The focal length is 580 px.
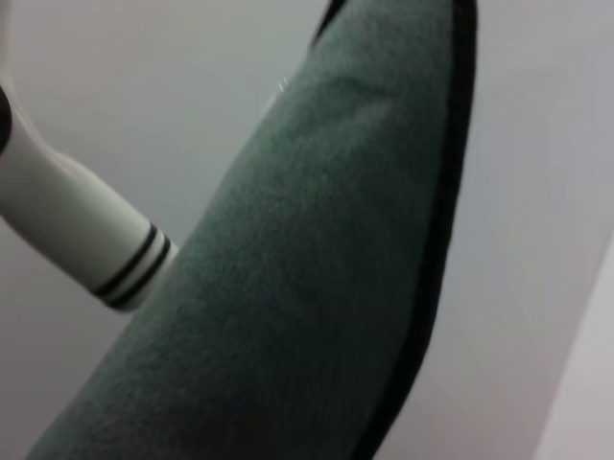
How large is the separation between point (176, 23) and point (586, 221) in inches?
20.79

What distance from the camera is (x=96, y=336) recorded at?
1.850 feet

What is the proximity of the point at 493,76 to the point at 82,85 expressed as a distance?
1.508 feet

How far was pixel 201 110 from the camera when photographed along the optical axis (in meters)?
0.608

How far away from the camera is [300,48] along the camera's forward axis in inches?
25.25

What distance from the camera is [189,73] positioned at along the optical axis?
608mm

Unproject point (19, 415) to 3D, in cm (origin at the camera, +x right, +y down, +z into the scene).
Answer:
(-27.1, 17.0, 54.1)

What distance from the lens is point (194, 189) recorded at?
59.9cm

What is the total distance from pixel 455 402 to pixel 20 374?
1.461 ft

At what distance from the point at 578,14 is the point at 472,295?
1.259 ft

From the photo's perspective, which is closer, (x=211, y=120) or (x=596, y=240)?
(x=211, y=120)

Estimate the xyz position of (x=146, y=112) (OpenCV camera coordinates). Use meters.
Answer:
(-0.170, -0.121, 0.593)

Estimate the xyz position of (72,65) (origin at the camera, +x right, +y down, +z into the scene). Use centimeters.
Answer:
(-23.8, -16.4, 57.9)

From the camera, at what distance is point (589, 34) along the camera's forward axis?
2.421 ft

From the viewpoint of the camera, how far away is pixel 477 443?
25.62 inches

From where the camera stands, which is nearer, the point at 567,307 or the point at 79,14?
the point at 79,14

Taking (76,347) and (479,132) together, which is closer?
(76,347)

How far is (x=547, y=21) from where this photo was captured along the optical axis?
0.723 meters

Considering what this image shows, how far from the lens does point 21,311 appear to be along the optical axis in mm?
549

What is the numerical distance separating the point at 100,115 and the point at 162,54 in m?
0.090

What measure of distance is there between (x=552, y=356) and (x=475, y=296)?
0.393 ft
